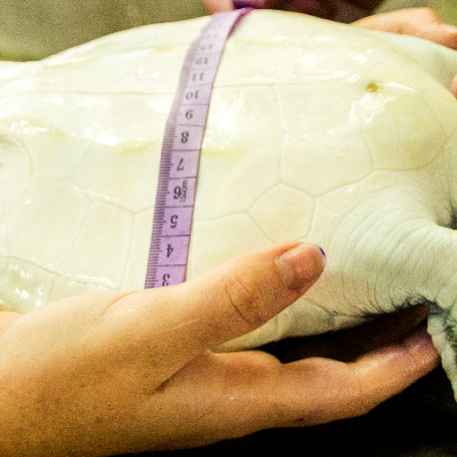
Width of the purple measuring tape at column 185, row 152 please.
=> Around 1.3 cm
